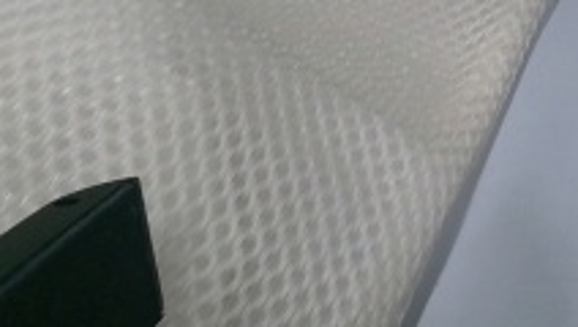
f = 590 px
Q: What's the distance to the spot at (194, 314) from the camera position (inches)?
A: approx. 4.2 inches
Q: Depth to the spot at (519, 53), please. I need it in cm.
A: approx. 14.9 centimetres
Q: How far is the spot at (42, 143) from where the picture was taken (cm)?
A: approx. 12.0 centimetres
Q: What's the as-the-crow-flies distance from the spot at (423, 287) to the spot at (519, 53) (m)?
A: approx. 0.069 metres
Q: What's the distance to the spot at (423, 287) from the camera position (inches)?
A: approx. 4.9 inches
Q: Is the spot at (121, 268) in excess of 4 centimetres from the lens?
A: yes
